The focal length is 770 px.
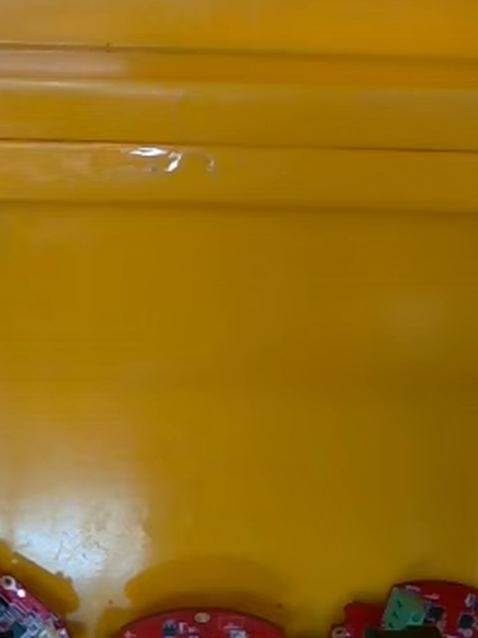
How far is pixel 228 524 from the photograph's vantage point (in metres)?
0.30

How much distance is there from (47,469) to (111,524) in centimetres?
3.4

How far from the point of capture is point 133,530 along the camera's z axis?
30.1 centimetres

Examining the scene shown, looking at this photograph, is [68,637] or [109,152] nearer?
[109,152]

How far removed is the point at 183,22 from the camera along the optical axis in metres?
0.24

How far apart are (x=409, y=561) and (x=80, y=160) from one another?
0.22 metres

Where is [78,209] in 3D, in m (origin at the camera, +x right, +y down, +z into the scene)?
(-0.054, -0.037, 0.254)

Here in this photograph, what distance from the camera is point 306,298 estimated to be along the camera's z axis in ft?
0.89

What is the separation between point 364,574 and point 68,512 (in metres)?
0.12

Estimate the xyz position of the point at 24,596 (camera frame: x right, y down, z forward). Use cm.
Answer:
(-8.5, 10.9, 30.0)

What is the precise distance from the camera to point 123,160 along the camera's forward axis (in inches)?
7.40

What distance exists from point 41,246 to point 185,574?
146mm

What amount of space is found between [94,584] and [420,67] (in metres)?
0.23

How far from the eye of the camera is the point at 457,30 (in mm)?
243

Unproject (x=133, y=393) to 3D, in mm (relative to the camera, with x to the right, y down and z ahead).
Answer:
(-39, 27, 280)

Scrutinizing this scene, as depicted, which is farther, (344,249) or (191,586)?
(191,586)

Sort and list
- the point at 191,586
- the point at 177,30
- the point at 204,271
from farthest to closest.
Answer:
the point at 191,586
the point at 204,271
the point at 177,30

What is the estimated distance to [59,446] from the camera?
28.6 cm

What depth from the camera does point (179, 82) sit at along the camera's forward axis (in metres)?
0.18

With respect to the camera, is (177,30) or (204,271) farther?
(204,271)

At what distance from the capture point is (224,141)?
0.616ft

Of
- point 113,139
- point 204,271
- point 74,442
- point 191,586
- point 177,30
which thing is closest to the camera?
point 113,139

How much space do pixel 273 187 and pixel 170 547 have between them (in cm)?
17.1
